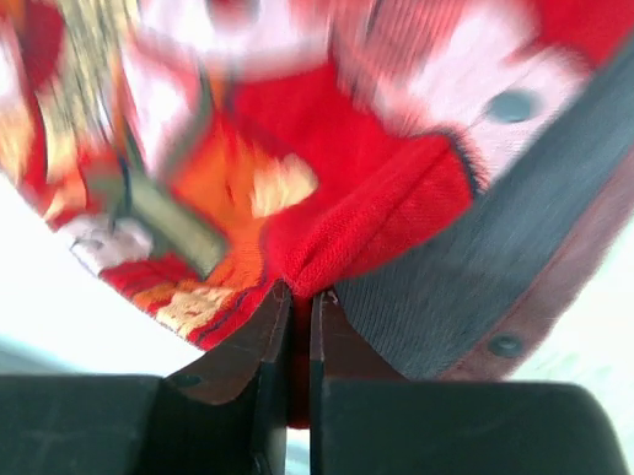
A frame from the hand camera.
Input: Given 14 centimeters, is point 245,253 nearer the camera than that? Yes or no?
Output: No
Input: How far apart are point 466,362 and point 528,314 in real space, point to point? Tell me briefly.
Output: Just about 3.8 centimeters.
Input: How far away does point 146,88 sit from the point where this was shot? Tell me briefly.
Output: Approximately 26.7 centimeters.
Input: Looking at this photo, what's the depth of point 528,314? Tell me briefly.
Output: Somewhere near 23.1 centimeters.
